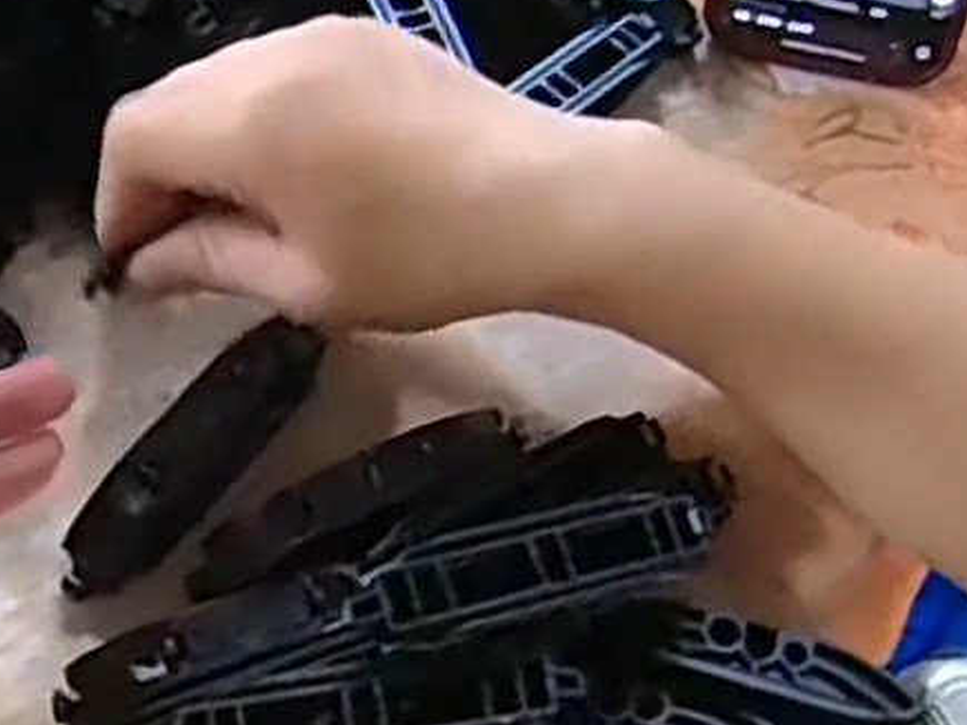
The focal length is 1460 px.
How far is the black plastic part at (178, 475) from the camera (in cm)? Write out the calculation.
Opposite edges: (312, 327), (69, 596)
Physical span ≈ 8.4 cm
Apparent span = √((312 − 69)² + (596 − 327)²) = 363 px
Depth = focal length × physical span / apparent span = 1460 × 8.4 / 363 = 33.8 cm
